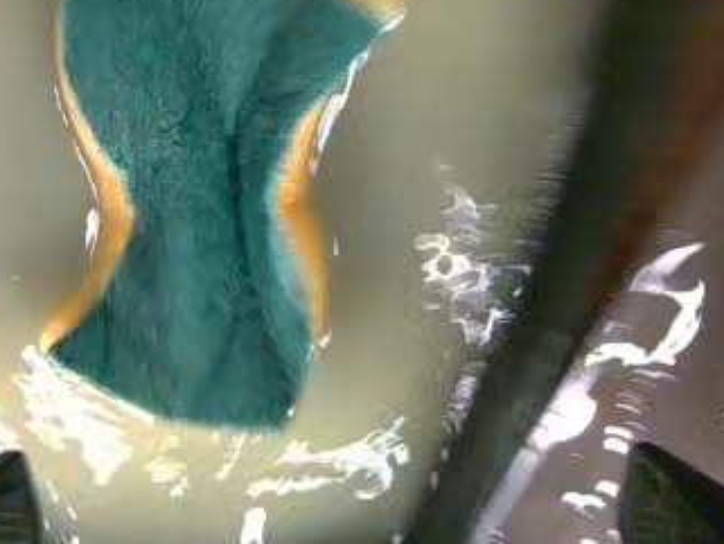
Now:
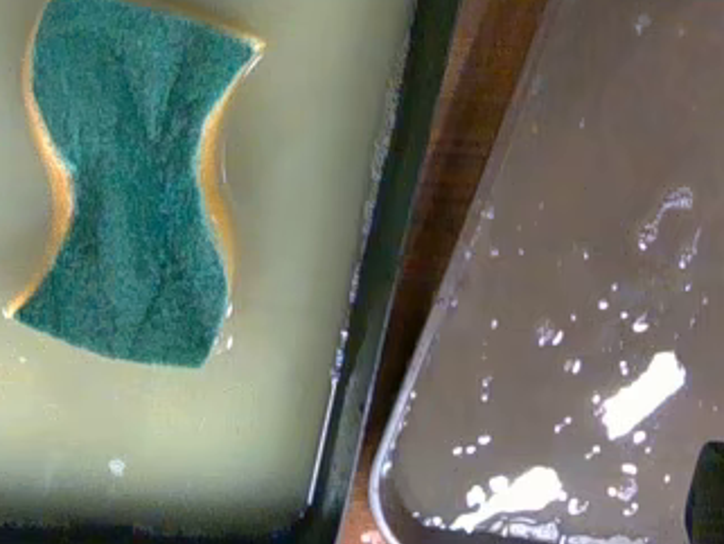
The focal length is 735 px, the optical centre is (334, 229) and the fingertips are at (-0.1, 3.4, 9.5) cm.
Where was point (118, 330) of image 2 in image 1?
[177, 386]
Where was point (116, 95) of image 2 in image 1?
[182, 78]
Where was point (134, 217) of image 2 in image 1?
[201, 244]
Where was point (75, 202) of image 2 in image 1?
[129, 216]
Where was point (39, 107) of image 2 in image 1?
[75, 92]
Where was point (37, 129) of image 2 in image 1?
[74, 118]
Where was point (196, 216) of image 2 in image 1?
[280, 250]
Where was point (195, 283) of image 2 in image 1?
[276, 325]
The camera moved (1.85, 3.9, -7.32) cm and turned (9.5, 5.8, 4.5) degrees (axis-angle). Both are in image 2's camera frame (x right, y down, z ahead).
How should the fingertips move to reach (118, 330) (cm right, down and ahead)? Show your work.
Same point in image 1: (177, 386)
Lens distortion: small
With the camera's turn undone = (177, 386) rotated by (-9.5, -5.8, -4.5) degrees = (105, 542)
Parallax in y = 542 - 330 = 212 px
Pixels from centre = 542 - 229 = 313 px
Depth = (focal length * move down - pixels from centre * move ahead) / parallax = (735 * 3.9 - 313 * (-7.32)) / 212 = (2866.5 - (-2291.16)) / 212 = 5157.66 / 212 = 24.3 cm
Right of the camera = (x - centre x) * depth / focal length = (118 - 334) * 24.3 / 735 = -7.1 cm
Down from the camera = (y - centre y) * depth / focal length = (330 - 229) * 24.3 / 735 = 3.3 cm
Offset = (right, down, depth) - fingertips = (-7.1, 3.3, 24.3) - (-0.1, 3.4, 9.5) = (-7.0, -0.1, 14.8) cm
Would the fingertips close on that exact spot? no
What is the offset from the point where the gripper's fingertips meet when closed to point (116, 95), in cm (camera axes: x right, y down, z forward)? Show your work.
Same point in image 1: (182, 78)
Lens distortion: small
With the camera's turn undone = (182, 78) rotated by (-9.5, -5.8, -4.5) degrees = (99, 215)
Parallax in y = 215 - 95 = 120 px
Pixels from centre = 215 - 229 = -14 px
Depth = (focal length * move down - pixels from centre * move ahead) / parallax = (735 * 3.9 - (-14) * (-7.32)) / 120 = (2866.5 - 102.48) / 120 = 2764.02 / 120 = 23.0 cm
Right of the camera = (x - centre x) * depth / focal length = (116 - 334) * 23.0 / 735 = -6.8 cm
Down from the camera = (y - centre y) * depth / focal length = (95 - 229) * 23.0 / 735 = -4.2 cm
Offset = (right, down, depth) - fingertips = (-6.8, -4.2, 23.0) - (-0.1, 3.4, 9.5) = (-6.7, -7.6, 13.5) cm
Would the fingertips close on that exact spot? no
